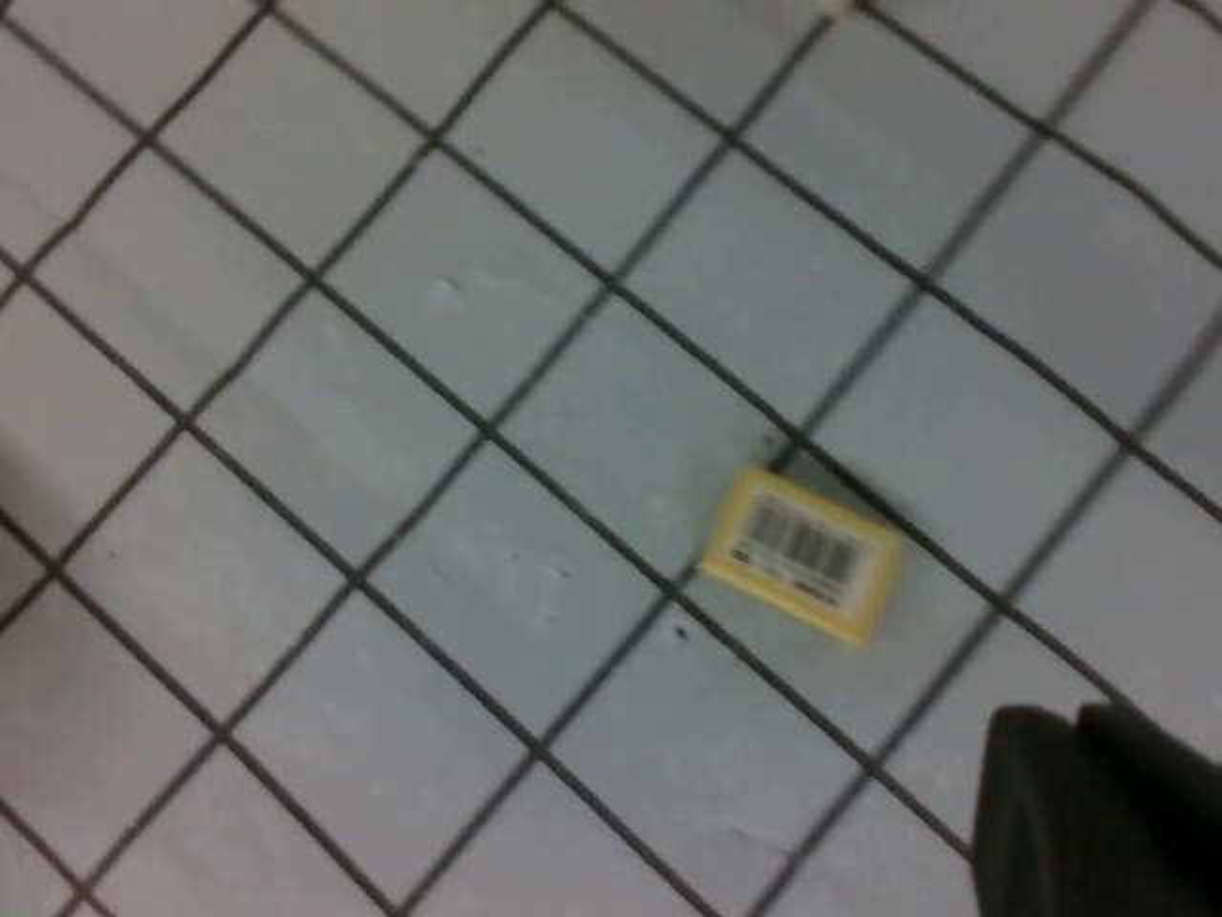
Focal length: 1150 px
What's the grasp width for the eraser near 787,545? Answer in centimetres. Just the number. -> 2.5
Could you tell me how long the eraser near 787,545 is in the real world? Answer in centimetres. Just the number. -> 3.8
